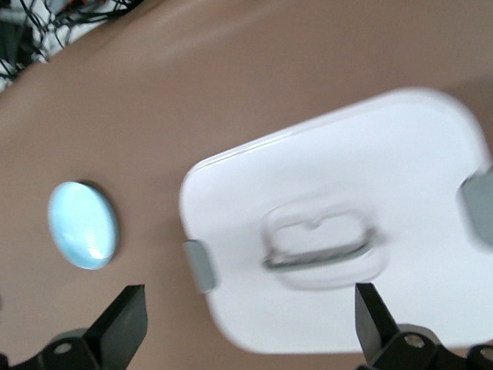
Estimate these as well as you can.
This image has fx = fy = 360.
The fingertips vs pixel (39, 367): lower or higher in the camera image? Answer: higher
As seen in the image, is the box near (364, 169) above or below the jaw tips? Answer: above
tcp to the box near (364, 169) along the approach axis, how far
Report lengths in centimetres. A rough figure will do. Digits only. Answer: 17
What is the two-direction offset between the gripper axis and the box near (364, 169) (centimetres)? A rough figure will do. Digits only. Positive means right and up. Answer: (+10, +3)
